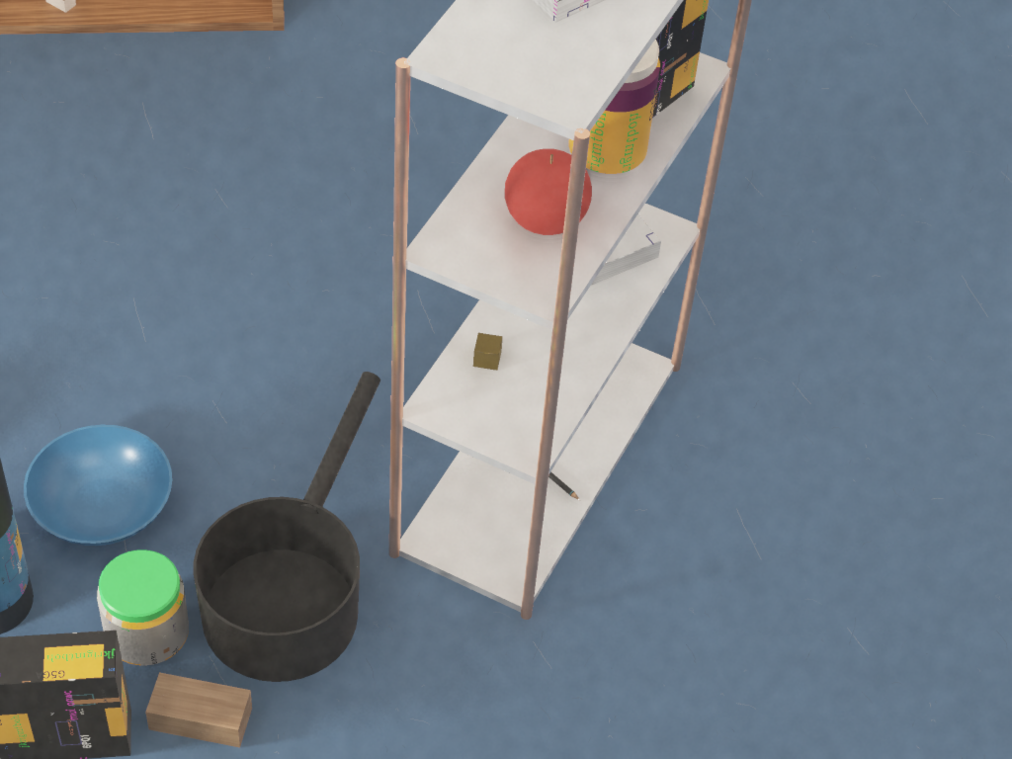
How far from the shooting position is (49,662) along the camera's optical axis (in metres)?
1.853

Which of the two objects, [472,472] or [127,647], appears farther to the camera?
[472,472]

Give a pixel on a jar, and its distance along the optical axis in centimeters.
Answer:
(143, 606), 196.6 centimeters

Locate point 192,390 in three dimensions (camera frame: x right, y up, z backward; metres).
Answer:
(-0.362, -0.013, -2.264)

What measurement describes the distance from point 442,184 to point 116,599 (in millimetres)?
770

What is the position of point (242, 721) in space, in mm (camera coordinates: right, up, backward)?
(-264, -344, -1968)

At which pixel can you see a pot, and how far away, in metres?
(284, 572), 2.109 metres

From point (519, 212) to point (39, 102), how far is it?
1026mm

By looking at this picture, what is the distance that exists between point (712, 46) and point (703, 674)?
992 millimetres

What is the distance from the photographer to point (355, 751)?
78.11 inches

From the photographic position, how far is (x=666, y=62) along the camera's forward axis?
185.3 cm

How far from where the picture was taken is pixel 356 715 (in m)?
2.010

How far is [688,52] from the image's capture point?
73.91 inches

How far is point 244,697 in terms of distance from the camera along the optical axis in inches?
77.77

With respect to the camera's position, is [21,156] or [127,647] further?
[21,156]

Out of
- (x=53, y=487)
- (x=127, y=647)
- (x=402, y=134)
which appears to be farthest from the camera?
(x=53, y=487)

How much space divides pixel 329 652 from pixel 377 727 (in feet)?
0.302

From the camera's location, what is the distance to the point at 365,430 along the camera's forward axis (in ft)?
7.353

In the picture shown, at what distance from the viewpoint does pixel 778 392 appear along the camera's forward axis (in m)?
2.309
